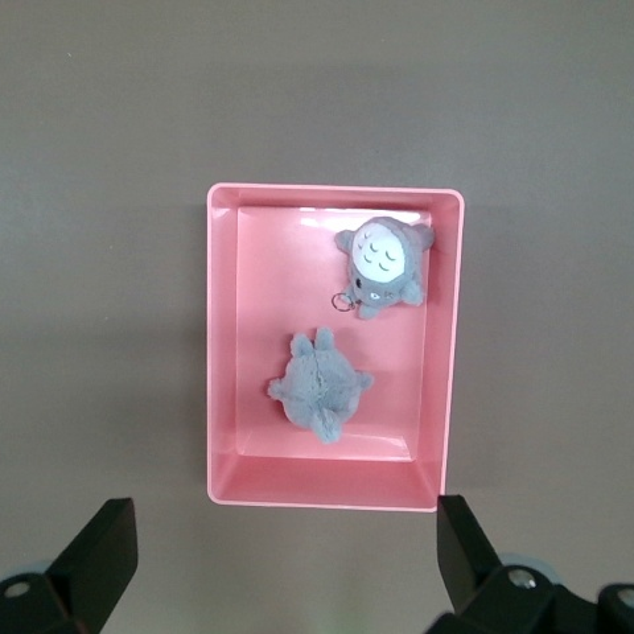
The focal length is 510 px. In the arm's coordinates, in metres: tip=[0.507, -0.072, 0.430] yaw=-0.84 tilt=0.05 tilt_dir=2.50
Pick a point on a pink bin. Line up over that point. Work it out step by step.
Pink bin: at (278, 267)
Spot straight below the gripper: (324, 324)
Error right in the image ≈ -0.052 m
Error up in the image ≈ 0.066 m
Image right, in the arm's axes = (cos(yaw), sin(yaw)) = (cos(-0.84), sin(-0.84)) = (0.667, -0.745)
Image up, in the arm's axes = (-sin(yaw), cos(yaw)) = (0.745, 0.667)
Move = error right × image right + error up × image up = -0.052 × (0.667, -0.745) + 0.066 × (0.745, 0.667) = (0.014, 0.083) m
Target = tip + move = (0.507, -0.072) + (0.014, 0.083) = (0.521, 0.011) m
Length of the move = √(0.014² + 0.083²) = 0.084 m
Lined up before the move (within 0.02 m)? 0.084 ≥ 0.02, so no
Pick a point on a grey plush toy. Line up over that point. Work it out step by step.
Grey plush toy: at (318, 390)
Spot straight below the gripper: (324, 324)
Error right in the image ≈ -0.004 m
Error up in the image ≈ -0.060 m
Image right, in the arm's axes = (cos(yaw), sin(yaw)) = (cos(-0.84), sin(-0.84)) = (0.667, -0.745)
Image up, in the arm's axes = (-sin(yaw), cos(yaw)) = (0.745, 0.667)
Move = error right × image right + error up × image up = -0.004 × (0.667, -0.745) + (-0.060) × (0.745, 0.667) = (-0.047, -0.037) m
Target = tip + move = (0.507, -0.072) + (-0.047, -0.037) = (0.460, -0.109) m
Length of the move = √((-0.047)² + (-0.037)²) = 0.060 m
Lined up before the move (within 0.02 m)? 0.060 ≥ 0.02, so no
